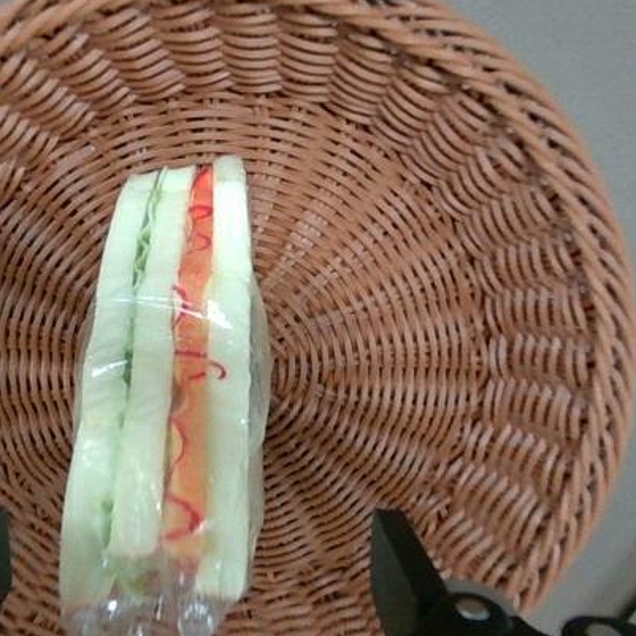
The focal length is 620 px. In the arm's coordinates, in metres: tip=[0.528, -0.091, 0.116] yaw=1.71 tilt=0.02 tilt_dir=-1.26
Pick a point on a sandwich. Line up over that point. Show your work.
Sandwich: pixel (165, 411)
Going straight down, the gripper lands at: (195, 519)
Offset right in the picture ~ -0.008 m
Offset up in the picture ~ 0.027 m
Picture right, in the arm's axes = (cos(yaw), sin(yaw)) = (cos(1.71), sin(1.71)) = (-0.139, 0.990)
Picture up, in the arm's axes = (-sin(yaw), cos(yaw)) = (-0.990, -0.139)
Move = offset right * picture right + offset up * picture up = -0.008 * (-0.139, 0.990) + 0.027 * (-0.990, -0.139) = (-0.026, -0.012) m
Target = tip + move = (0.528, -0.091) + (-0.026, -0.012) = (0.502, -0.103) m
Length of the move = sqrt((-0.026)**2 + (-0.012)**2) = 0.029 m
Lined up before the move (within 0.02 m)? 0.029 >= 0.02, so no
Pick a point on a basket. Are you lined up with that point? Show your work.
Basket: pixel (473, 249)
Going straight down, the gripper lands at: (195, 519)
Offset right in the picture ~ 0.106 m
Offset up in the picture ~ 0.065 m
Picture right, in the arm's axes = (cos(yaw), sin(yaw)) = (cos(1.71), sin(1.71)) = (-0.139, 0.990)
Picture up, in the arm's axes = (-sin(yaw), cos(yaw)) = (-0.990, -0.139)
Move = offset right * picture right + offset up * picture up = 0.106 * (-0.139, 0.990) + 0.065 * (-0.990, -0.139) = (-0.079, 0.096) m
Target = tip + move = (0.528, -0.091) + (-0.079, 0.096) = (0.449, 0.005) m
Length of the move = sqrt((-0.079)**2 + 0.096**2) = 0.124 m
Lined up (within 0.02 m)? 0.124 >= 0.02, so no
